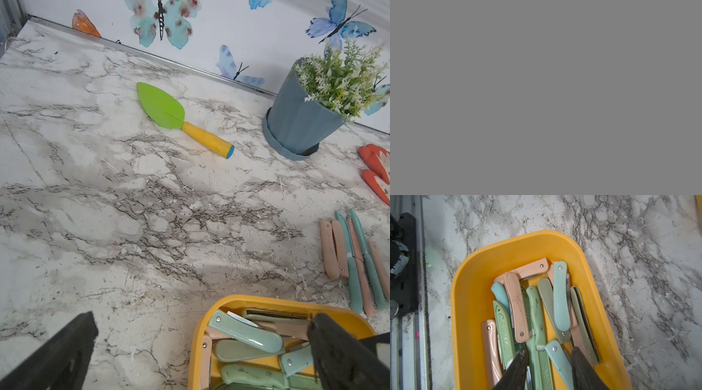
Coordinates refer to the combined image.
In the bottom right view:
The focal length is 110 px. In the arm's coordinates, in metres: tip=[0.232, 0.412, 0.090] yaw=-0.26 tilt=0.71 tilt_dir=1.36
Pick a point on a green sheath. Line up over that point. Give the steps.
Green sheath: at (504, 335)
Spot straight below the gripper: (548, 341)
Gap right in the picture ≈ -0.059 m
Gap up in the picture ≈ 0.009 m
Picture right, in the arm's axes = (cos(yaw), sin(yaw)) = (cos(-0.26), sin(-0.26)) = (0.966, -0.257)
Picture up, in the arm's axes = (-sin(yaw), cos(yaw)) = (0.257, 0.966)
Move = gap right × picture right + gap up × picture up = -0.059 × (0.966, -0.257) + 0.009 × (0.257, 0.966) = (-0.055, 0.024) m
Goal = tip + move = (0.232, 0.412) + (-0.055, 0.024) = (0.177, 0.436) m
Distance to move = √((-0.055)² + 0.024²) = 0.060 m
Already lined up (within 0.02 m)? 0.060 ≥ 0.02, so no
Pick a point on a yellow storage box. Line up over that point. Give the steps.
Yellow storage box: at (471, 296)
Spot straight below the gripper: (548, 341)
Gap right in the picture ≈ -0.105 m
Gap up in the picture ≈ 0.055 m
Picture right, in the arm's axes = (cos(yaw), sin(yaw)) = (cos(-0.26), sin(-0.26)) = (0.966, -0.257)
Picture up, in the arm's axes = (-sin(yaw), cos(yaw)) = (0.257, 0.966)
Move = gap right × picture right + gap up × picture up = -0.105 × (0.966, -0.257) + 0.055 × (0.257, 0.966) = (-0.087, 0.080) m
Goal = tip + move = (0.232, 0.412) + (-0.087, 0.080) = (0.145, 0.492) m
Distance to move = √((-0.087)² + 0.080²) = 0.118 m
Already lined up (within 0.02 m)? 0.118 ≥ 0.02, so no
